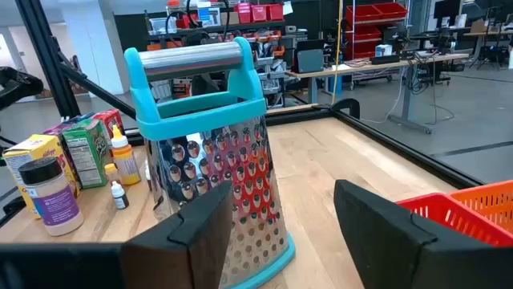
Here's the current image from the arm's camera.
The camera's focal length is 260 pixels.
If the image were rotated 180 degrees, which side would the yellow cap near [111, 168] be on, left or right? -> right
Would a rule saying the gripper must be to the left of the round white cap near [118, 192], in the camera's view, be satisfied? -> no
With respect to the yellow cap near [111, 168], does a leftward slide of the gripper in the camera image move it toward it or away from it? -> toward it
